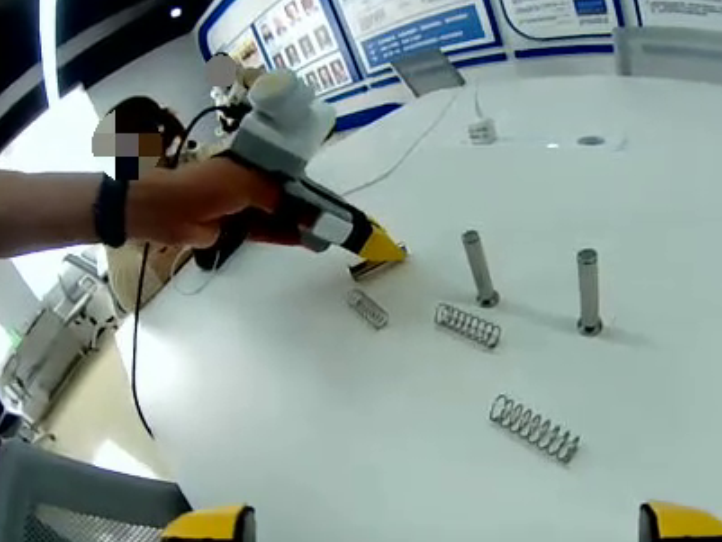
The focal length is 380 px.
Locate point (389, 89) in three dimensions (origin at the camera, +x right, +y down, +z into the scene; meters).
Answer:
(0.153, -1.425, 2.729)

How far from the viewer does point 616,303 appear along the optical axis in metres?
0.208

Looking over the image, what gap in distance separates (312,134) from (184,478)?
28.8 centimetres

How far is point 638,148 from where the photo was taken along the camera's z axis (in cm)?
37.2

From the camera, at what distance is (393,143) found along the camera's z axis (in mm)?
752

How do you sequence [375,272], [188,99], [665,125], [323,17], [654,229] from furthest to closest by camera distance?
[188,99], [323,17], [665,125], [375,272], [654,229]

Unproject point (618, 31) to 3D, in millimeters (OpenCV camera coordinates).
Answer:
(608, -683, 687)

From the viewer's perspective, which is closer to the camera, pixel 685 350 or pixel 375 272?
pixel 685 350

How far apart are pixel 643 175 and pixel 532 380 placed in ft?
0.960

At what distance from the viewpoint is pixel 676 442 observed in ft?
0.397

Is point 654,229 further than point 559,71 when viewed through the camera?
No

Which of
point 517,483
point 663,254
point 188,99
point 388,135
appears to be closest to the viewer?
point 517,483

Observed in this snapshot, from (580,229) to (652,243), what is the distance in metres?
0.066

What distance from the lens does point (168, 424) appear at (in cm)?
32.9

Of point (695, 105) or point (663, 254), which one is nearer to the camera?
point (663, 254)

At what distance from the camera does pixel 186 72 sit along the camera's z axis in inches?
153.36

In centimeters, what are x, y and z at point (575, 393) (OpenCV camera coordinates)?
(11.5, 6.5, 17.3)

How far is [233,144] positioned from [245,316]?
209 mm

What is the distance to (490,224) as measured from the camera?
350mm

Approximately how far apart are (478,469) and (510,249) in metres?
0.196

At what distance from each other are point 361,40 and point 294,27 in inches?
31.32

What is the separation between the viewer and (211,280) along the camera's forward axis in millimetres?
581

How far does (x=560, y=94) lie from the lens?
689mm
